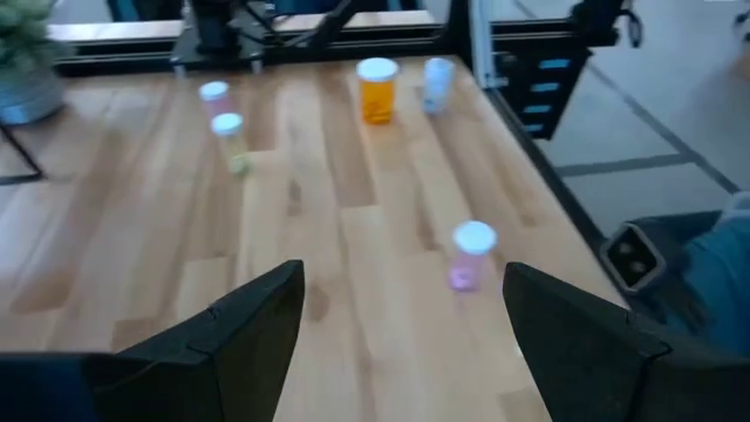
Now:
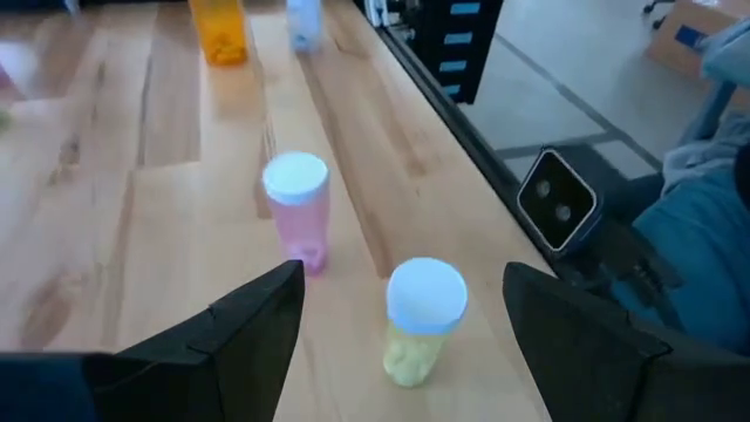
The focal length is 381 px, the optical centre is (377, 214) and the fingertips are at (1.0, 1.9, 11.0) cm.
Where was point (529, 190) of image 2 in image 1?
[614, 248]
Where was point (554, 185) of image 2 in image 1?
[634, 248]
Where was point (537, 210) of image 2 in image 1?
[620, 262]
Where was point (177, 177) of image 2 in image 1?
[367, 216]
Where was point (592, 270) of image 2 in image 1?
[656, 305]
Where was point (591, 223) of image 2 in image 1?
[658, 277]
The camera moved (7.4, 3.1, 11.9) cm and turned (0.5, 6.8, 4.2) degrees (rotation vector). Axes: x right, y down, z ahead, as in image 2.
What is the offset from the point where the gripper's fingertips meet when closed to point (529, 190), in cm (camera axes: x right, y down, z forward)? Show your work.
Same point in image 1: (614, 248)
Lens distortion: small
Without the rotation = (614, 248) rotated by (-0.5, -6.8, -4.2) degrees = (557, 234)
Shift in y = 234 - 190 = 44 px
Pixels from centre = 234 - 214 = 20 px
Depth = (focal length * move down - pixels from centre * move ahead) / shift = (381 * 3.1 - 20 * 11.9) / 44 = (1181.1 - 238) / 44 = 943.1 / 44 = 21.4 cm
Right of the camera = (x - centre x) * depth / focal length = (529 - 377) * 21.4 / 381 = 8.5 cm
Down from the camera = (y - centre y) * depth / focal length = (190 - 214) * 21.4 / 381 = -1.3 cm
From the fingertips = (right, down, depth) - fingertips = (8.5, -1.3, 21.4) - (1.0, 1.9, 11.0) = (7.5, -3.2, 10.4) cm
Would the fingertips close on that exact spot? no
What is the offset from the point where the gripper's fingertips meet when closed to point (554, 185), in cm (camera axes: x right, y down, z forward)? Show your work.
Same point in image 1: (634, 248)
Lens distortion: small
Without the rotation = (634, 248) rotated by (-0.5, -6.8, -4.2) degrees = (575, 233)
Shift in y = 233 - 185 = 48 px
Pixels from centre = 233 - 214 = 19 px
Depth = (focal length * move down - pixels from centre * move ahead) / shift = (381 * 3.1 - 19 * 11.9) / 48 = (1181.1 - 226.1) / 48 = 955 / 48 = 19.9 cm
Right of the camera = (x - centre x) * depth / focal length = (554 - 377) * 19.9 / 381 = 9.2 cm
Down from the camera = (y - centre y) * depth / focal length = (185 - 214) * 19.9 / 381 = -1.5 cm
From the fingertips = (right, down, depth) - fingertips = (9.2, -1.5, 19.9) - (1.0, 1.9, 11.0) = (8.2, -3.4, 8.9) cm
Would the fingertips close on that exact spot? no
